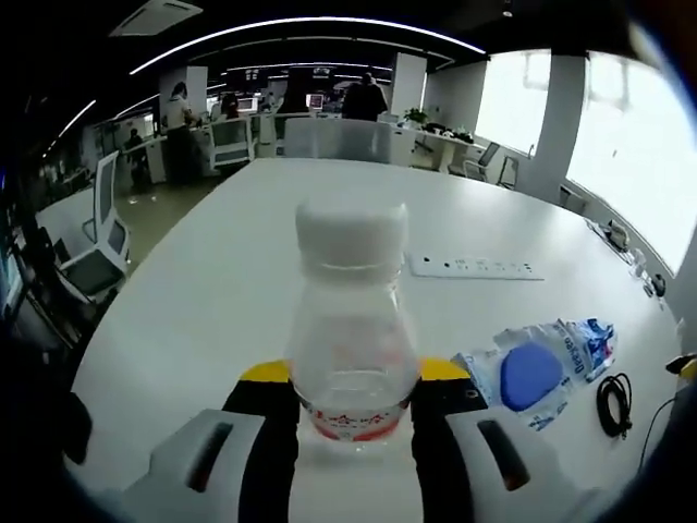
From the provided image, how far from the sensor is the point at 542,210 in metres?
0.71

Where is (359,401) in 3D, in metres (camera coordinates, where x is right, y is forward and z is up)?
(0.002, 0.072, -0.051)

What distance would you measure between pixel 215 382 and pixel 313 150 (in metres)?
0.85

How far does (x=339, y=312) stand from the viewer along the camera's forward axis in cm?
6.9

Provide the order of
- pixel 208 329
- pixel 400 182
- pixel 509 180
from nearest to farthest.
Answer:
pixel 208 329 → pixel 400 182 → pixel 509 180

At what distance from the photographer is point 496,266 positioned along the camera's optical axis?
0.35 meters

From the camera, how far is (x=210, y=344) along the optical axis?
192 millimetres

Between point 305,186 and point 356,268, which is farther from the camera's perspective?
point 305,186

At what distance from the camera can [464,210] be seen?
0.53 m

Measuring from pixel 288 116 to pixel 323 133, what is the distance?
4.425 feet

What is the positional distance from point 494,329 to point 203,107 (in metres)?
4.22

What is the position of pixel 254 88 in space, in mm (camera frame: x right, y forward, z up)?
(-1434, 2365, 2409)

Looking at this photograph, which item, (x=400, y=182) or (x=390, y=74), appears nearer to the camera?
(x=400, y=182)

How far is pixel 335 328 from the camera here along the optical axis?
0.233ft

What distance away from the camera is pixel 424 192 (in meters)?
0.59

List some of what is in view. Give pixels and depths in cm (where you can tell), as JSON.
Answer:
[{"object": "clear plastic bottle", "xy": [352, 311]}, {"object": "white table", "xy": [218, 305], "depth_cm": 23.3}, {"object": "white power strip", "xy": [474, 267], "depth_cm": 34.0}, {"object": "cable coil", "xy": [612, 388]}, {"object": "round-pad packet", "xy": [533, 373], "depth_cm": 17.5}]

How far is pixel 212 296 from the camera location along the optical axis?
0.793 ft

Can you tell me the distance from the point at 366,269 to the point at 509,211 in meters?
0.73
